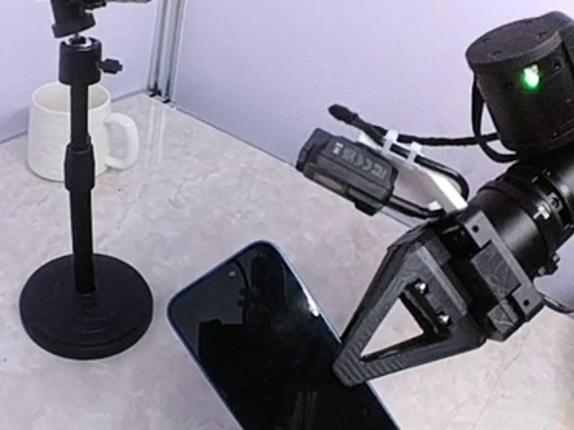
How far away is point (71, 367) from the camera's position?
0.378 m

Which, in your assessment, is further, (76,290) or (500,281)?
(76,290)

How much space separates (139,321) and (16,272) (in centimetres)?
13.3

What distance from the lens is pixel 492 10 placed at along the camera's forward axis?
57.2 centimetres

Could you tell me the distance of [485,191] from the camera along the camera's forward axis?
29.0 cm

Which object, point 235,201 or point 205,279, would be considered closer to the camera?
point 205,279

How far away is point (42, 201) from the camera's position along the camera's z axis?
53.4 cm

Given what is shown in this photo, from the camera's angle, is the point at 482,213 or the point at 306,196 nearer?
the point at 482,213

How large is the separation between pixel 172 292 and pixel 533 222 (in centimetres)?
31.1

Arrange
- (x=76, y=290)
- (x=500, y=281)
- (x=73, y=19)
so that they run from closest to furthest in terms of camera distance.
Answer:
(x=500, y=281)
(x=73, y=19)
(x=76, y=290)

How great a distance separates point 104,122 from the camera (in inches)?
22.08

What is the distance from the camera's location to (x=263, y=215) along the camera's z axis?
1.961 feet

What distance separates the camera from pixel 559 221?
0.276 meters

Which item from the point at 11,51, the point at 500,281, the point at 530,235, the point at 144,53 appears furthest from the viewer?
the point at 144,53

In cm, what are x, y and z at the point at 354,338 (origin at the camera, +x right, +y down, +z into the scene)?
(3.5, 6.3, 27.4)

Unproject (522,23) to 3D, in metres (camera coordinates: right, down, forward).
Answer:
(0.134, -0.110, 0.279)

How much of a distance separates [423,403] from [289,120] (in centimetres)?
47.5

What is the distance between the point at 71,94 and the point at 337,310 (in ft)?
0.981

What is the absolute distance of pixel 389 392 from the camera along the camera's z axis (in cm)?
42.7

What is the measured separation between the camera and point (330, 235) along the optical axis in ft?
1.943

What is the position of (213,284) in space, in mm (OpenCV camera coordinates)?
(-38, 36, 279)

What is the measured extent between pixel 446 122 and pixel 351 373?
1.522ft

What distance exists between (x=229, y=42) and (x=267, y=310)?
59.3cm
